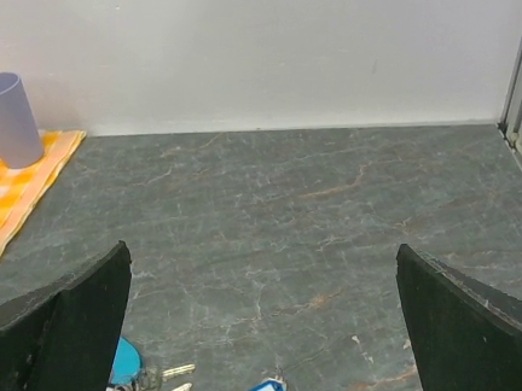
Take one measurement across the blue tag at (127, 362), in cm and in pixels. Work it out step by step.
Actual size ≈ 3.6 cm
Endpoints: (122, 384), (132, 345)
Apparent size = √((132 - 122)² + (384 - 345)²) = 40 px
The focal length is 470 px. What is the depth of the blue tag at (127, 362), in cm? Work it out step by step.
Distance = focal length · actual size / apparent size = 470 · 3.6 / 40 = 42.3 cm
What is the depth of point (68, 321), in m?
0.104
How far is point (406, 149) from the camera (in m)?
0.675
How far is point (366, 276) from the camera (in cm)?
50.3
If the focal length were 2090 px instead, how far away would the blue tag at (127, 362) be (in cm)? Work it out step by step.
Distance = focal length · actual size / apparent size = 2090 · 3.6 / 40 = 188.1 cm
